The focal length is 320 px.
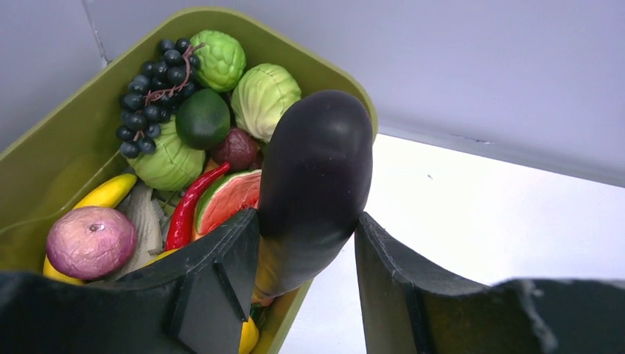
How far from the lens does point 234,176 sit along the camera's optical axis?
0.386 metres

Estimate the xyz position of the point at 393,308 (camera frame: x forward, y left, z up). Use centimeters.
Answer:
(6.9, -1.7, -2.8)

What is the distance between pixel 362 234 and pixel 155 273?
7.1 cm

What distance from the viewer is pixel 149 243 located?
1.196ft

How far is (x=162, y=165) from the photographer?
0.356 metres

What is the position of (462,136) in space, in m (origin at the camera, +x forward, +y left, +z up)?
(0.654, -0.299, 0.092)

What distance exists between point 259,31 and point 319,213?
346mm

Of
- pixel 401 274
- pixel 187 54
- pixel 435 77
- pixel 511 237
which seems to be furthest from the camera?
pixel 511 237

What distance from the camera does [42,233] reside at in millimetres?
328

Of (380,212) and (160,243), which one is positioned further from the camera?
(380,212)

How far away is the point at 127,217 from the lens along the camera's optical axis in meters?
0.374

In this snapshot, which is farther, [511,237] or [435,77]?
[511,237]

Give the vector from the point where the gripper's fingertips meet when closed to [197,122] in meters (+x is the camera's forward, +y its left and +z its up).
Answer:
(0.186, 0.121, 0.078)

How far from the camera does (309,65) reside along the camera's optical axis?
0.403 meters

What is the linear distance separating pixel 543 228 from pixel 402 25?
18.73 inches

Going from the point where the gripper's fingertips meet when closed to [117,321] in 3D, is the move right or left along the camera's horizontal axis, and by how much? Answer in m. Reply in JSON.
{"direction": "left", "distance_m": 0.027}

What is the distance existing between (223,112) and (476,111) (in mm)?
469

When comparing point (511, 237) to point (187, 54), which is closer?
point (187, 54)

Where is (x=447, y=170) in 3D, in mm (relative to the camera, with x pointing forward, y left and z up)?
(607, -249, 19)

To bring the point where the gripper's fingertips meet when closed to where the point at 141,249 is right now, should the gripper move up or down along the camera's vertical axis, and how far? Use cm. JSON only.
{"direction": "down", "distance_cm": 6.1}

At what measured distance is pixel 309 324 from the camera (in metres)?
0.430

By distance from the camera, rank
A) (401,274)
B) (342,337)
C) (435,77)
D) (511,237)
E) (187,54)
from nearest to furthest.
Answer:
(401,274), (187,54), (342,337), (435,77), (511,237)

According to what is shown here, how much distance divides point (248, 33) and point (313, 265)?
1.158 feet

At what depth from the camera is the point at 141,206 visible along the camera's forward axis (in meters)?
0.384

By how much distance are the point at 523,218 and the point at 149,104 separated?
0.655 m

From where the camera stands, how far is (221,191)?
1.232ft

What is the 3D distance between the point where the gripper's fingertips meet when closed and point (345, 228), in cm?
2.7
